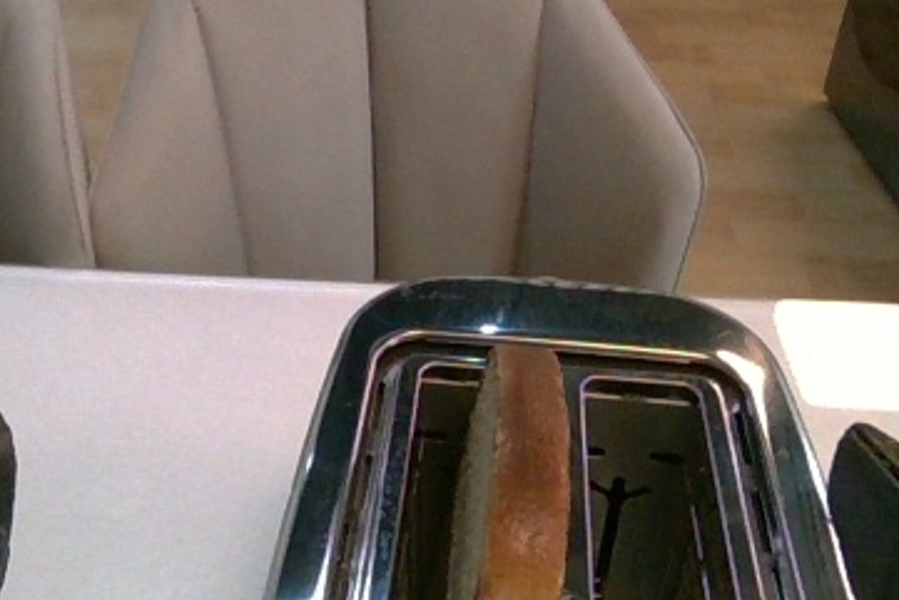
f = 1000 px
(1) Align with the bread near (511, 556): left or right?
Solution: right
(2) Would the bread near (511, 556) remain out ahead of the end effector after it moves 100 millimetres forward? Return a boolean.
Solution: false
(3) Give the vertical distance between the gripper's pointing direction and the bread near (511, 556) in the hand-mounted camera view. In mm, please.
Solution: 103 millimetres down
